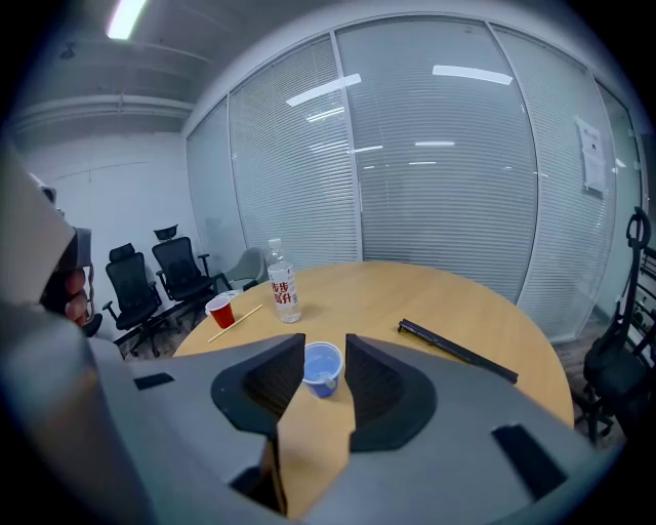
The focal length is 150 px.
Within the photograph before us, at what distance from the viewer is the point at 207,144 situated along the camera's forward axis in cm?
125.0

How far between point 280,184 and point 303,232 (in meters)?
0.403

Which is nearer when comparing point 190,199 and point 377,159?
point 377,159

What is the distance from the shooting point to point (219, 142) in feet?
3.814

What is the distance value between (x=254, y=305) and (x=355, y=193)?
775 millimetres

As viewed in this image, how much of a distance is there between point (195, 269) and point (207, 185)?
44.51 inches

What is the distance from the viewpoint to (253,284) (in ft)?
3.389

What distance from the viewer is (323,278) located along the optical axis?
2.215 ft

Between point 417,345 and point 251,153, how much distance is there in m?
1.558

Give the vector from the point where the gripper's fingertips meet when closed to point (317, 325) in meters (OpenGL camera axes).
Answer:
(-0.020, -0.122, -0.287)

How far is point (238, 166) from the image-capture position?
116.2 cm

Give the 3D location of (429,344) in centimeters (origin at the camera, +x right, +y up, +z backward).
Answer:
(22.6, -18.5, -27.9)

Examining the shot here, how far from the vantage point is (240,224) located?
1.374 metres

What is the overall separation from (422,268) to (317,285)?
0.494m

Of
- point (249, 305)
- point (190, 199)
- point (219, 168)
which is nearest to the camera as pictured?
point (249, 305)

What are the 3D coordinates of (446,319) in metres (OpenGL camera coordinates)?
(0.316, -0.158, -0.335)

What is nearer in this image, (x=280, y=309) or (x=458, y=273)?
(x=280, y=309)

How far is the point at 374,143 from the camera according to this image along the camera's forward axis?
713 millimetres

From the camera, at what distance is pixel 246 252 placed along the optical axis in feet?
4.327

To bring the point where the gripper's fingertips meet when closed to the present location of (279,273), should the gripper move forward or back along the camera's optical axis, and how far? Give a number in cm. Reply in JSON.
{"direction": "forward", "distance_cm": 25.7}

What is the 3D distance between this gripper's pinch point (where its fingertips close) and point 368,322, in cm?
31.7

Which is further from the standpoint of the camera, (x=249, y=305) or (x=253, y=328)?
(x=249, y=305)

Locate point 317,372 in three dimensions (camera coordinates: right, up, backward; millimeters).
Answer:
(-17, -190, -227)

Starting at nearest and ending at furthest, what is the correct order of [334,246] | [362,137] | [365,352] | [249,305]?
[365,352] → [249,305] → [362,137] → [334,246]

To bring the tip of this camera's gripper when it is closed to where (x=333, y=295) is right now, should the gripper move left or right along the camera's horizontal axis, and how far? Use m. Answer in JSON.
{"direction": "right", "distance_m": 0.029}

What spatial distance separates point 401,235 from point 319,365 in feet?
2.659

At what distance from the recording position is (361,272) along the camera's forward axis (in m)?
0.692
